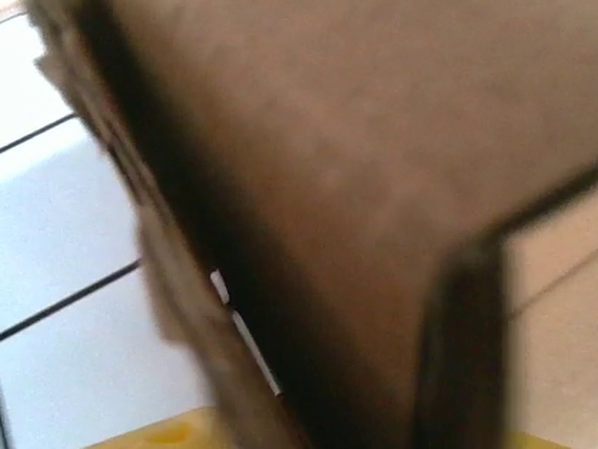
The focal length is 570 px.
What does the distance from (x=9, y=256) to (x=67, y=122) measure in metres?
0.076

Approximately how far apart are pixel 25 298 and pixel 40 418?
0.175ft

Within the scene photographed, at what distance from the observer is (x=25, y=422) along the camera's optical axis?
0.702 feet

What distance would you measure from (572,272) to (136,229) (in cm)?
17.8

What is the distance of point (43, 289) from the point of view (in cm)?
24.2

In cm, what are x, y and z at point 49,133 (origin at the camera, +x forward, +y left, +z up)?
(28.7, 12.5, 4.5)

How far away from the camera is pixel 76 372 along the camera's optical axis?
8.69 inches

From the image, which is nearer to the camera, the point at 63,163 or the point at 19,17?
the point at 63,163

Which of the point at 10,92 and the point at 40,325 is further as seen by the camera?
the point at 10,92

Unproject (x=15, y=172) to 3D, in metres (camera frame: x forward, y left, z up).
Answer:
(0.278, 0.138, 0.025)

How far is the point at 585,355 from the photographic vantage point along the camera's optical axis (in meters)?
0.192

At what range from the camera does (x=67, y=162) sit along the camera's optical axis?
0.904 feet

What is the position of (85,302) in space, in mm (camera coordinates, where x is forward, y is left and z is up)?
(235, 88, -32)

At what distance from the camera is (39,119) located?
0.293 meters

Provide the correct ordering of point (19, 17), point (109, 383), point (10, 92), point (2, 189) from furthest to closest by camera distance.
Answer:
point (19, 17), point (10, 92), point (2, 189), point (109, 383)

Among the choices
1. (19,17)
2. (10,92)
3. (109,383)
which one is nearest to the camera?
(109,383)

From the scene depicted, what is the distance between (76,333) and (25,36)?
19.4 centimetres

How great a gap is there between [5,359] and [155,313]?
64mm

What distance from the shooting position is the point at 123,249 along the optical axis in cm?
24.5

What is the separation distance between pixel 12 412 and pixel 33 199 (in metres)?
0.099

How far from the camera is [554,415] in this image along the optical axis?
184 mm

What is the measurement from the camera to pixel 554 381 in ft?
0.622
